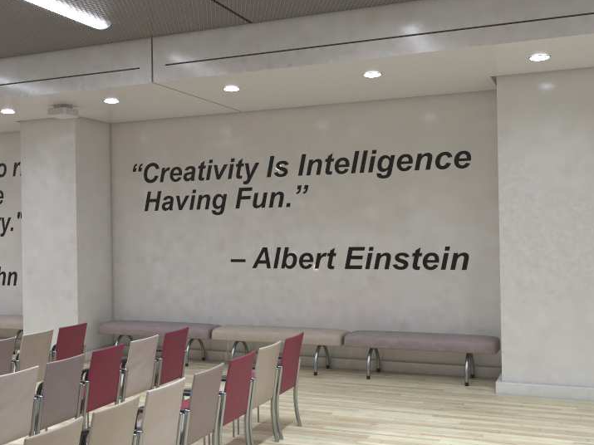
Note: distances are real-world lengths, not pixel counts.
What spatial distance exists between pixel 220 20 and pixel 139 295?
4.93 meters

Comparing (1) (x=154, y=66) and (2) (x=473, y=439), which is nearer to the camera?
(2) (x=473, y=439)

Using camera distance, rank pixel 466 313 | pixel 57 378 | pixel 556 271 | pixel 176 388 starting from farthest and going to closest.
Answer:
pixel 466 313 > pixel 556 271 > pixel 57 378 > pixel 176 388

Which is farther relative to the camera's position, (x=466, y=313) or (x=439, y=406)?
(x=466, y=313)

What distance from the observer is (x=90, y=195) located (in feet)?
34.9

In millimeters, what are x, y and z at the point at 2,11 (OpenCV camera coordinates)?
(-2841, -2038, 6969)

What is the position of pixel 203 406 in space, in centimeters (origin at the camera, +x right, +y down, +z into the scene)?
(-65, 128, 510)

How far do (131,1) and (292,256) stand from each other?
438 centimetres

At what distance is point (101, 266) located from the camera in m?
10.9

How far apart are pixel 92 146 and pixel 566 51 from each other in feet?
21.7

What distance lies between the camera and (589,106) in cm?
795

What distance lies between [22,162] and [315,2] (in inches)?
225

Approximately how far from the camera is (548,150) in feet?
26.5

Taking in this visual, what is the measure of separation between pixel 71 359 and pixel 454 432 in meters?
3.45

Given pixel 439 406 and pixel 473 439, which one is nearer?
pixel 473 439

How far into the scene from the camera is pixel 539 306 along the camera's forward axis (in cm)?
812

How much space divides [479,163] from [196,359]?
4.74 metres

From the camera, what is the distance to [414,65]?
298 inches

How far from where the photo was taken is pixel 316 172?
32.6 ft

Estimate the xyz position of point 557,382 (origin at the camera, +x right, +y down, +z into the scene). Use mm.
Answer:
(2792, 1716, 8054)

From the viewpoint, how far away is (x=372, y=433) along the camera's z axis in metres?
6.67

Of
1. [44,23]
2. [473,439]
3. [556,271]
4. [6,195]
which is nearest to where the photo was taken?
[473,439]

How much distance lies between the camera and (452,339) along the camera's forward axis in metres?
8.75
